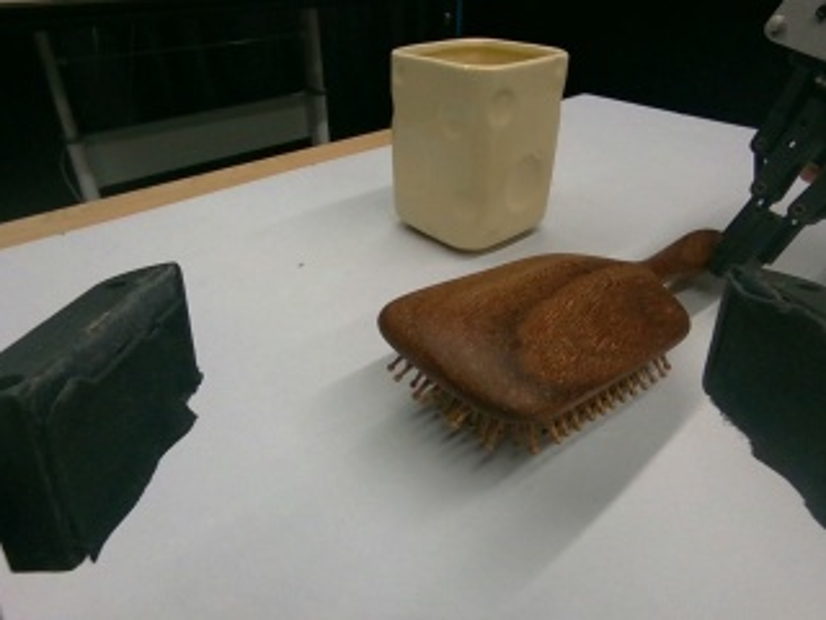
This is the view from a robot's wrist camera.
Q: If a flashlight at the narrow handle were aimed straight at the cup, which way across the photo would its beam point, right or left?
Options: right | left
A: left
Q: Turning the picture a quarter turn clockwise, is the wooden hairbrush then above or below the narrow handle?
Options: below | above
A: above
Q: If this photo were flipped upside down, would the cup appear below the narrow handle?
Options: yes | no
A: yes
